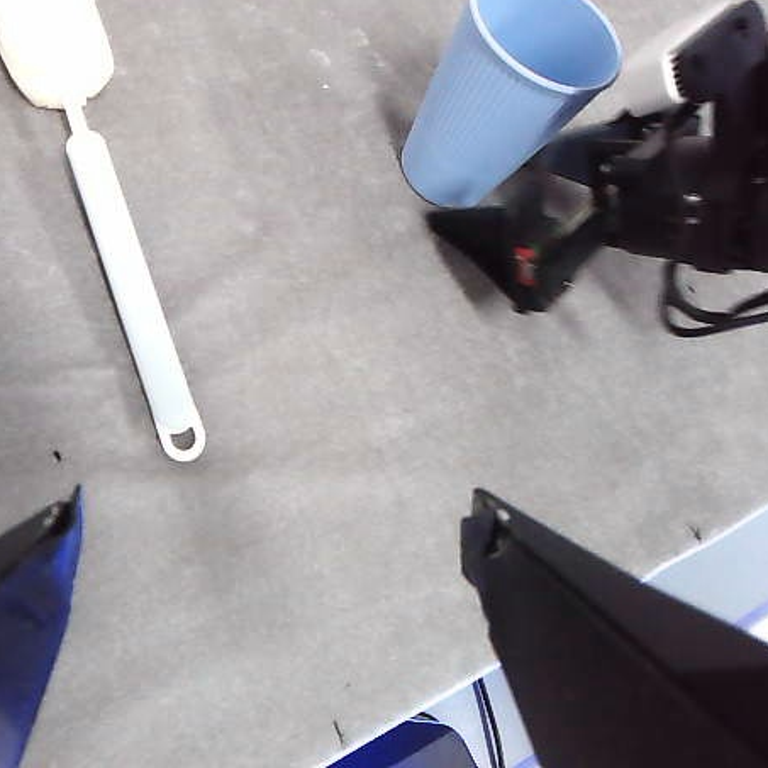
[request] is the gripper right of the ribbed blue plastic cup
Answer yes or no.
[reply] No
[request] Where along the depth axis is the ribbed blue plastic cup, counting from the camera (cm)?
[reply] 38.8
